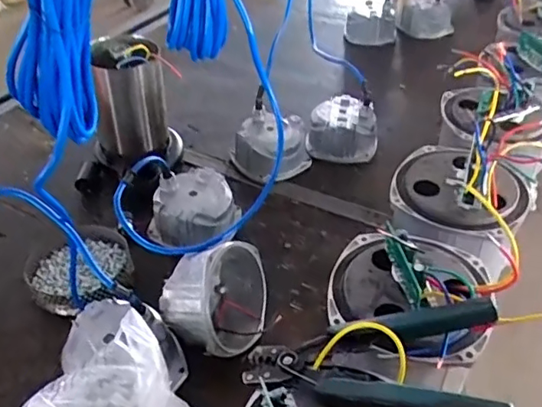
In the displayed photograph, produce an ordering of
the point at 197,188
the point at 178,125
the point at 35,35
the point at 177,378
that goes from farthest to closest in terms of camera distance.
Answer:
the point at 178,125
the point at 197,188
the point at 177,378
the point at 35,35

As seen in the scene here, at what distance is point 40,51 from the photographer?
0.479 meters

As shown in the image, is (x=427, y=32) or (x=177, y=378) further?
(x=427, y=32)

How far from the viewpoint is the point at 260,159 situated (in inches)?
37.41

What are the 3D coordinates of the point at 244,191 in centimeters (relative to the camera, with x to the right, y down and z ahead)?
(-4.6, -2.1, 94.5)

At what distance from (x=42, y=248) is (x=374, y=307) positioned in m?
0.594

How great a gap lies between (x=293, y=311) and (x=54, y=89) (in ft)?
1.377

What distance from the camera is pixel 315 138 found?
1026mm

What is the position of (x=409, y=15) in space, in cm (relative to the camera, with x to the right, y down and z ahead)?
(37.4, -50.6, 146.2)

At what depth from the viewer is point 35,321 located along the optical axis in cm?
73.6

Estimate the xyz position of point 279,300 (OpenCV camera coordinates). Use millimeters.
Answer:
(12, 133, 748)

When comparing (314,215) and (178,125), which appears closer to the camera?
(314,215)

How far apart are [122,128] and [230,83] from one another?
0.475 meters

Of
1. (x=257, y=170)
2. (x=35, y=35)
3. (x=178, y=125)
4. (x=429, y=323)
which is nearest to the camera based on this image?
(x=429, y=323)

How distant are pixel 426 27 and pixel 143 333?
4.182 feet

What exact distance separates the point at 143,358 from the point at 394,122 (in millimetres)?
741

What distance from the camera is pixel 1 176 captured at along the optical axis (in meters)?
1.011

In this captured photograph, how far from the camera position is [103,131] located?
941mm

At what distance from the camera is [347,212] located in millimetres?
888

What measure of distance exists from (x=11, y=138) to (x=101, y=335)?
61.2 centimetres

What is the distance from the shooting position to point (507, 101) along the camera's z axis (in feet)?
2.127

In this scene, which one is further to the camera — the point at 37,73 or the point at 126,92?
the point at 126,92

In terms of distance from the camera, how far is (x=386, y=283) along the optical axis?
462mm
